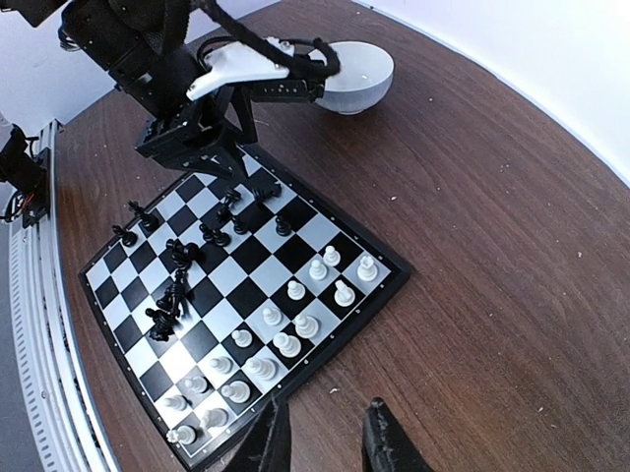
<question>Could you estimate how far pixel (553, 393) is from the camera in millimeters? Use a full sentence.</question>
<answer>Measured from the camera, pixel (553, 393) is 235 millimeters away.</answer>
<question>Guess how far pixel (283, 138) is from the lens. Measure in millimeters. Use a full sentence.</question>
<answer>The camera depth at pixel (283, 138) is 421 millimeters.</answer>
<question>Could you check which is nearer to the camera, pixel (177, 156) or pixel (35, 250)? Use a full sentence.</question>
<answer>Of pixel (177, 156) and pixel (35, 250), the camera is closer to pixel (177, 156).</answer>
